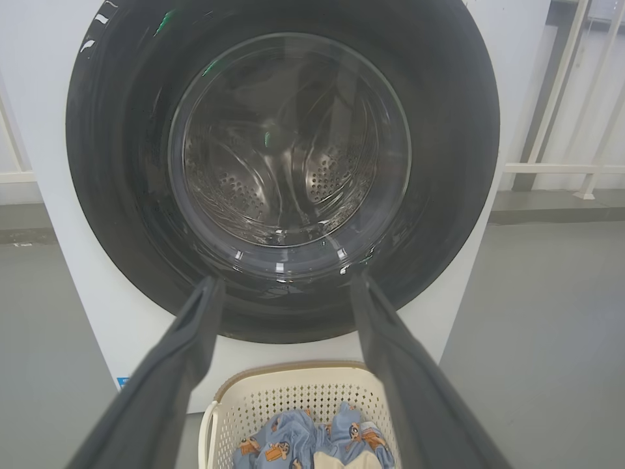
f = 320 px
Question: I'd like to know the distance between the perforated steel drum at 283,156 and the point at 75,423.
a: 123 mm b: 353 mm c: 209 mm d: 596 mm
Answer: d

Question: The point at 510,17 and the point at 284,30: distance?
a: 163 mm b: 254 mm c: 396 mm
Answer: b

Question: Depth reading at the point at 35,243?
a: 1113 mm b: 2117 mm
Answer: a

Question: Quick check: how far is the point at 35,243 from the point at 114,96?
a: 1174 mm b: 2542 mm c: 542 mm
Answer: a

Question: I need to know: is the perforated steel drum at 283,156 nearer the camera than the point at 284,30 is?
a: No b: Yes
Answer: a

